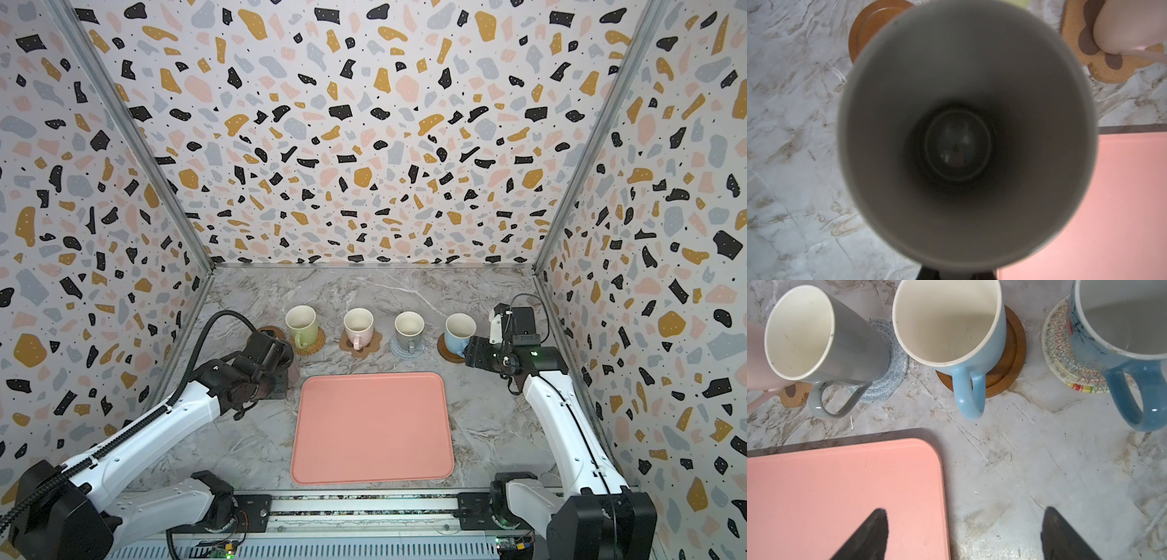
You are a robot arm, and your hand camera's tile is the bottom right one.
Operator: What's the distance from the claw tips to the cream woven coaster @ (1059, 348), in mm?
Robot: roughly 198 mm
